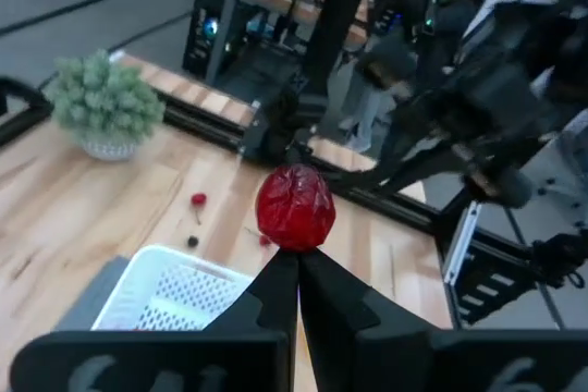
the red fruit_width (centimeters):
2.3
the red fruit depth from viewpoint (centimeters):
9.5
